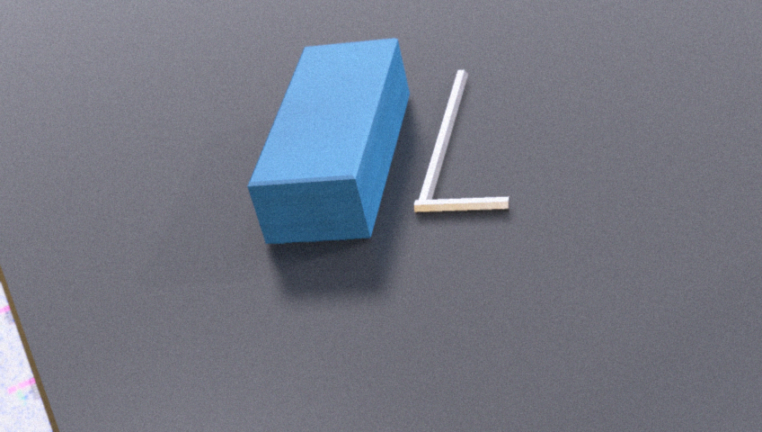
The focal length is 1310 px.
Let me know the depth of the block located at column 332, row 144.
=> approx. 402 mm
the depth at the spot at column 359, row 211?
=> approx. 393 mm
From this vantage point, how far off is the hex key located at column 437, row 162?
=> approx. 419 mm
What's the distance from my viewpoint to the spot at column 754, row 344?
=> approx. 332 mm
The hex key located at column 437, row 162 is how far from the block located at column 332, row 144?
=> approx. 38 mm
